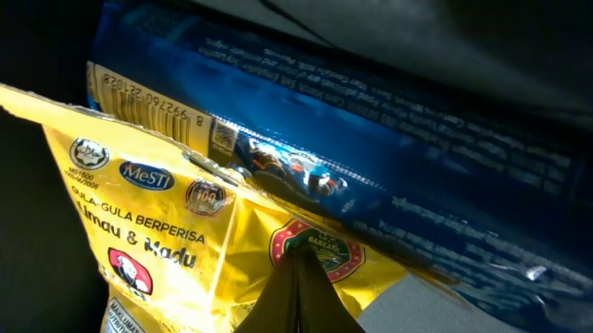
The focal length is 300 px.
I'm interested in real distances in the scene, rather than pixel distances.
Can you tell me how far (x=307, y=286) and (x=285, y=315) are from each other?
1.2 centimetres

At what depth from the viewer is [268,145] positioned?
0.264ft

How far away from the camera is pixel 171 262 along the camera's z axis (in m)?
0.092

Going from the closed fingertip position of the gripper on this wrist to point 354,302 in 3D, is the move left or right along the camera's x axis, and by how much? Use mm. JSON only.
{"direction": "right", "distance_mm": 19}

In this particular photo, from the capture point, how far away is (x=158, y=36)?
8.9cm

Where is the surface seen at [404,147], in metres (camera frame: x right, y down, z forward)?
(0.028, -0.004, 0.075)

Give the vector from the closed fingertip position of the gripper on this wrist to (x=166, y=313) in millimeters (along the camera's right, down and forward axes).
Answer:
(-41, 14, 3)

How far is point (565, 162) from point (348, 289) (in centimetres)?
6.5

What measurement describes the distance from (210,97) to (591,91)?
0.096 meters

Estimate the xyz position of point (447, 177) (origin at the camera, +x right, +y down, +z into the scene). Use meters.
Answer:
(0.038, 0.003, 0.073)

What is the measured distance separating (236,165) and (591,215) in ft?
0.284

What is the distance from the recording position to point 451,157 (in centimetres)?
7.3

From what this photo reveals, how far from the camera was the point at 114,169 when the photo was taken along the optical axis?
0.086 metres

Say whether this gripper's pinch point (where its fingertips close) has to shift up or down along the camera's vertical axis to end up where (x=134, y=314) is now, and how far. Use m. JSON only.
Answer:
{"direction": "down", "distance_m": 0.022}

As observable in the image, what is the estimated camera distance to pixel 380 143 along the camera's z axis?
76 millimetres

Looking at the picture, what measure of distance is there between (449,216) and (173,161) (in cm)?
7.4

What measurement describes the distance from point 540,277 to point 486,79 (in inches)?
1.98

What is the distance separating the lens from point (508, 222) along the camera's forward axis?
70 millimetres

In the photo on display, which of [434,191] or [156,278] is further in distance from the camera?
[156,278]

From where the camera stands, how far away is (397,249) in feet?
0.265

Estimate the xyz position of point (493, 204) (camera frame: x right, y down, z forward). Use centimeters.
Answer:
(4.8, 1.0, 7.1)

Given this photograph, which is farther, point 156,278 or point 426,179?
point 156,278

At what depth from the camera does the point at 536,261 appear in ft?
0.229

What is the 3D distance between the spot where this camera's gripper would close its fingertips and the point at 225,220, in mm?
28
